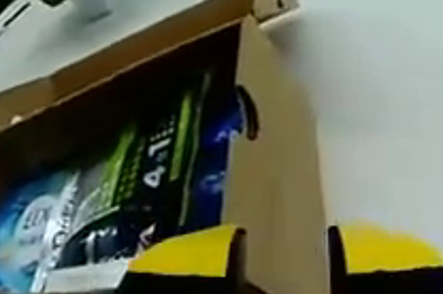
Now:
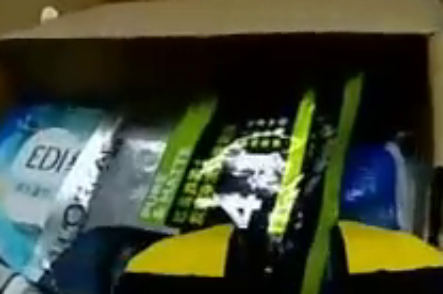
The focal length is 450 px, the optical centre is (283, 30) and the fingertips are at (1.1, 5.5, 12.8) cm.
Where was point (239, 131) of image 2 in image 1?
[147, 147]
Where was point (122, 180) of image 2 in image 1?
[84, 203]
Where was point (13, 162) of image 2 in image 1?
[15, 233]
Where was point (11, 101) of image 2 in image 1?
[4, 191]
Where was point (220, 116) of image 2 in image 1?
[136, 142]
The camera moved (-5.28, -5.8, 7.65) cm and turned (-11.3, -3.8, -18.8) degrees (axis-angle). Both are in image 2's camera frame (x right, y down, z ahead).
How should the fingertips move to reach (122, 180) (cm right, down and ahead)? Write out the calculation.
In image 1: (84, 203)
Lens distortion: significant, but it mostly cancels in the depth
Corrected for the turn = (84, 203) rotated by (11.3, 3.8, 18.8) degrees = (97, 43)
Disparity in y = 43 - 180 = -137 px
Pixels from centre = 43 - 30 = 13 px
Depth = (focal length · move down - pixels from centre · move ahead) / disparity = (450 · (-5.8) - 13 · 7.65) / (-137) = (-2610 - 99.45) / (-137) = -2709.45 / (-137) = 19.8 cm
Right of the camera ≈ -7.7 cm
Down from the camera ≈ 7.2 cm
Offset = (right, down, depth) - fingertips = (-7.7, 7.2, 19.8) - (1.1, 5.5, 12.8) = (-8.8, 1.7, 7.0) cm
Would the fingertips close on that exact spot? no
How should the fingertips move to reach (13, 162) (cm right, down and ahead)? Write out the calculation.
In image 1: (15, 233)
Lens distortion: significant, but it mostly cancels in the depth
Corrected for the turn = (15, 233) rotated by (11.3, 3.8, 18.8) degrees = (32, 48)
Disparity in y = 48 - 162 = -114 px
Pixels from centre = 48 - 30 = 18 px
Depth = (focal length · move down - pixels from centre · move ahead) / disparity = (450 · (-5.8) - 18 · 7.65) / (-114) = (-2610 - 137.7) / (-114) = -2747.7 / (-114) = 24.1 cm
Right of the camera ≈ -17.2 cm
Down from the camera ≈ 8.5 cm
Offset = (right, down, depth) - fingertips = (-17.2, 8.5, 24.1) - (1.1, 5.5, 12.8) = (-18.3, 3.0, 11.3) cm
Would the fingertips close on that exact spot? no
